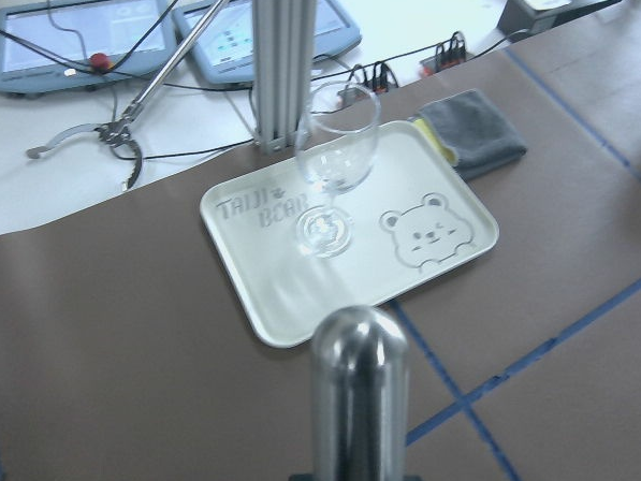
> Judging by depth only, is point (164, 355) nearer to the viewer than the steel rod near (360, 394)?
no
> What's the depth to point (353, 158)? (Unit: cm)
44.7 centimetres
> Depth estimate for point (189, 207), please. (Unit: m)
0.598 metres
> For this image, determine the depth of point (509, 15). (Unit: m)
0.946 metres
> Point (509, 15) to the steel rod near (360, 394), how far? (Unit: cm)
101.4 centimetres
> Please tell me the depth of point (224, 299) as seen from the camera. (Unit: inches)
21.2 inches
